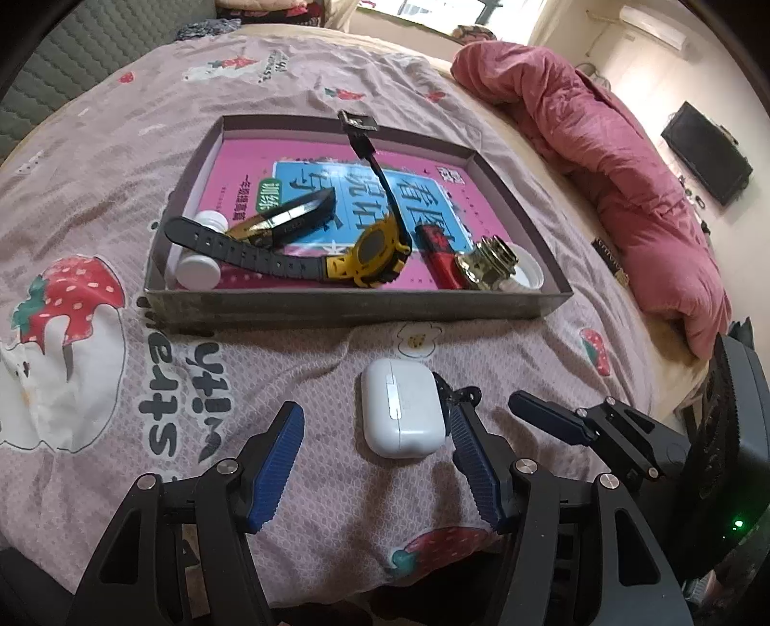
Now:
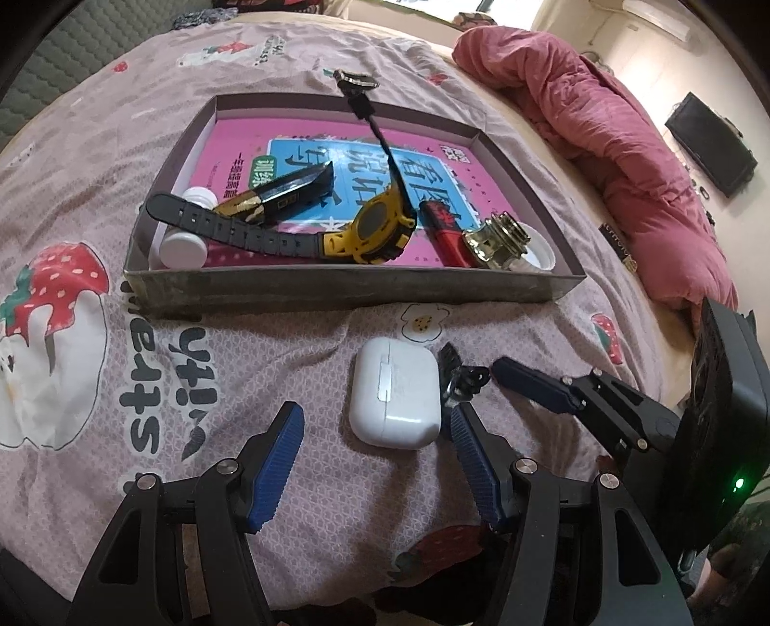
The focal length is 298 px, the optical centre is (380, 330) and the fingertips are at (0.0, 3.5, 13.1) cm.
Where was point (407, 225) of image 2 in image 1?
[403, 251]
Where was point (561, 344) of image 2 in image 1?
[549, 358]
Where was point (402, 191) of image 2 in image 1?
[398, 220]
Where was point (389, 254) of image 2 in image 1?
[386, 277]
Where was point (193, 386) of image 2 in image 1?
[208, 396]
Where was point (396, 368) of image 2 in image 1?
[401, 387]
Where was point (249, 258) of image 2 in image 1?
[258, 279]
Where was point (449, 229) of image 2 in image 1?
[442, 252]
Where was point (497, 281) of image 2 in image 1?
[487, 301]
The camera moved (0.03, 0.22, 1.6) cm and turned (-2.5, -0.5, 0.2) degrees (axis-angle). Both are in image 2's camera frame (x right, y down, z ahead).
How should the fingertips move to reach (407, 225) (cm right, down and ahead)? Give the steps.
Same point in image 1: (403, 251)
Lens distortion: too large to triangulate
Depth ~ 14.2 cm
Right of the camera ~ 1.4 cm
Down from the camera ~ -5.3 cm
Offset = (right, down, depth) - fingertips = (1.4, -5.3, 14.2) - (0.0, 3.5, 13.1) = (1.4, -8.8, 1.1) cm
Between the fingers? no
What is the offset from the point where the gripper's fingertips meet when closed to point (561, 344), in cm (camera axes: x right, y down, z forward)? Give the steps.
Same point in image 1: (549, 358)
Lens distortion: too large to triangulate
Depth ~ 20.9 cm
Right of the camera ~ 14.7 cm
Down from the camera ~ 1.1 cm
Offset = (right, down, depth) - fingertips = (14.7, 1.1, 20.9) - (0.0, 3.5, 13.1) = (14.7, -2.4, 7.8) cm
Between the fingers? no
